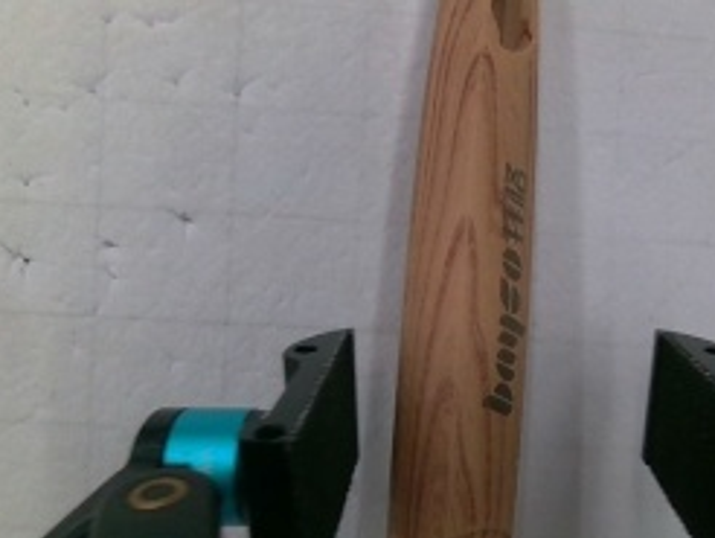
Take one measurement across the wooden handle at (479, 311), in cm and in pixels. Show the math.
Actual span ≈ 1.9 cm
Endpoints: (405, 307), (527, 315)
Apparent span = √((527 - 405)² + (315 - 307)²) = 122 px
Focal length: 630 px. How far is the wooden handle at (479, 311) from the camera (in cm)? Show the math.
Depth = focal length · actual span / apparent span = 630 · 1.9 / 122 = 9.8 cm
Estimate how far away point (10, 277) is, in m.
0.112
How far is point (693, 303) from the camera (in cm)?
12.1
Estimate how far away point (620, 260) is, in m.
0.120
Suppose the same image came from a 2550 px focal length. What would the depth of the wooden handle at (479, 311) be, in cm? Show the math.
Depth = focal length · actual span / apparent span = 2550 · 1.9 / 122 = 39.7 cm
